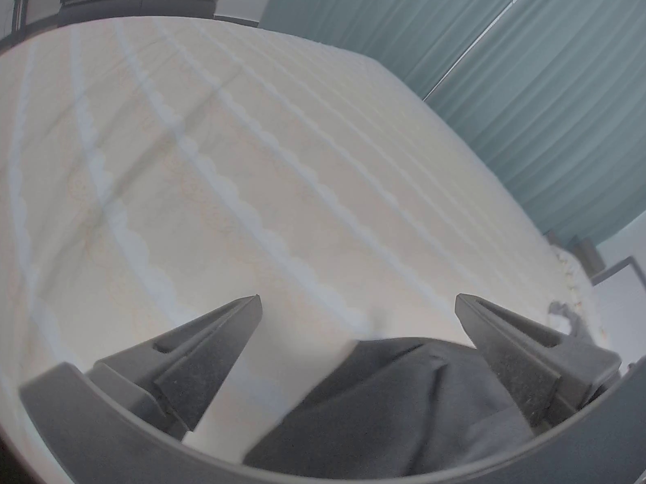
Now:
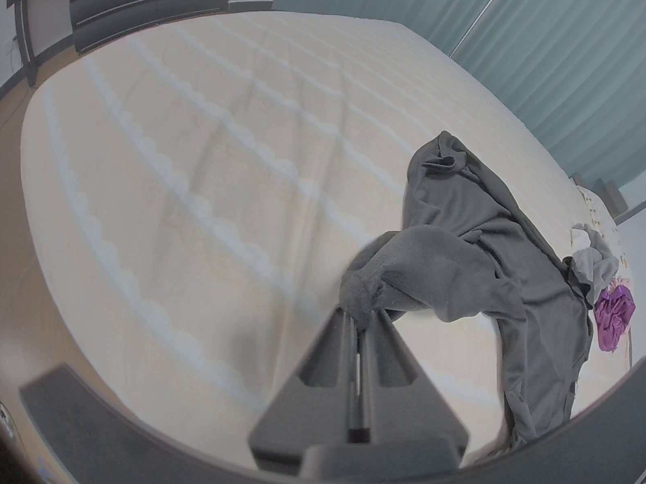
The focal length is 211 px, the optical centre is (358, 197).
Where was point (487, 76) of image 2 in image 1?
[462, 123]
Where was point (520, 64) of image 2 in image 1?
[499, 112]
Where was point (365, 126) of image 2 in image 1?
[178, 183]
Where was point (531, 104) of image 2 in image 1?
[507, 155]
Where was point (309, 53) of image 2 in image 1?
[189, 66]
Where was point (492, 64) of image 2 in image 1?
[469, 111]
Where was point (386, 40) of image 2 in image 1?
[339, 66]
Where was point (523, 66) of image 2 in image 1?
[502, 114]
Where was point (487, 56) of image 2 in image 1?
[464, 102]
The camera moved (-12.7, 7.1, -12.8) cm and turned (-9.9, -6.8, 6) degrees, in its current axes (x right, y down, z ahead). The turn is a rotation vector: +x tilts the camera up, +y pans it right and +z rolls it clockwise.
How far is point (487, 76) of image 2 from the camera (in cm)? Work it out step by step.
In image 1: (462, 123)
Lens distortion: too large to triangulate
Depth ≈ 115.7 cm
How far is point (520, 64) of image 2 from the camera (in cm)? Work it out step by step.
In image 1: (499, 112)
Lens distortion: too large to triangulate
Depth ≈ 99.1 cm
